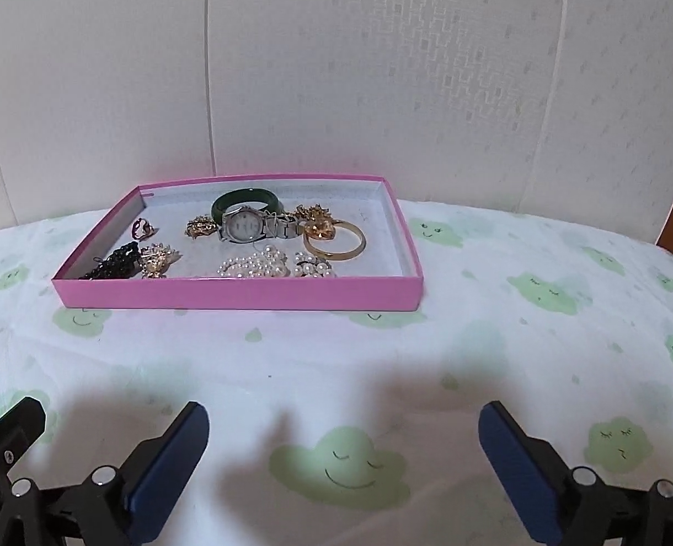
- foreground pick, the surface at (x=359, y=330) vs the surface at (x=383, y=248): The surface at (x=359, y=330).
- lens-to-shallow pink tray located at (x=238, y=295) distance: 221 mm.
- the pale padded wall located at (x=342, y=81) distance from viewpoint: 317 mm.
- less depth (the surface at (x=475, y=242) vs the white cloth located at (x=535, y=363)): The white cloth located at (x=535, y=363).
- the surface at (x=391, y=272) observed depth: 269 mm.
- point-to-point distance the surface at (x=148, y=279)–the pale padded wall located at (x=342, y=81): 267 mm.
- which farther the surface at (x=201, y=497) vs the surface at (x=325, y=47): The surface at (x=325, y=47).
- range to the surface at (x=148, y=279): 211 mm.
